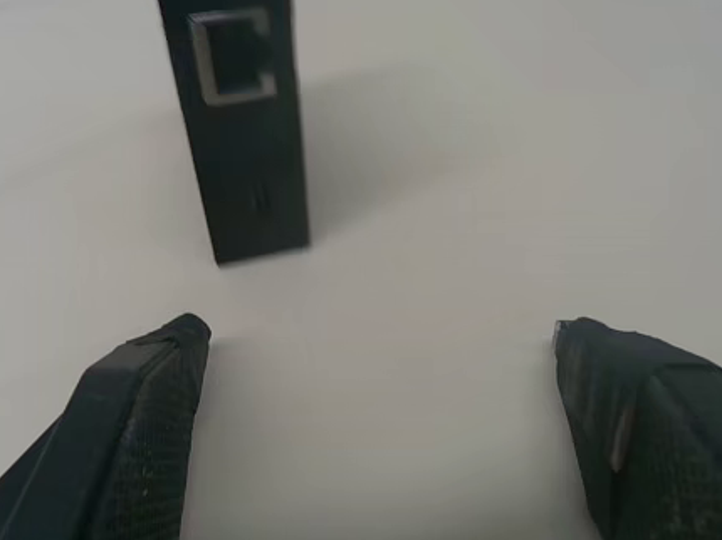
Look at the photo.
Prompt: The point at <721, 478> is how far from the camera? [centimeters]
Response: Roughly 6.2 cm.

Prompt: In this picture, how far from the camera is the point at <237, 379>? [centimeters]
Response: Roughly 10.2 cm.

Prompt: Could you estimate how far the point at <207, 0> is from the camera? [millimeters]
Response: Roughly 85 mm.

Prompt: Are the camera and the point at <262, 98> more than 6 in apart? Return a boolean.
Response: False

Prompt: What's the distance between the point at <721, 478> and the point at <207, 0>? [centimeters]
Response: Roughly 7.9 cm.

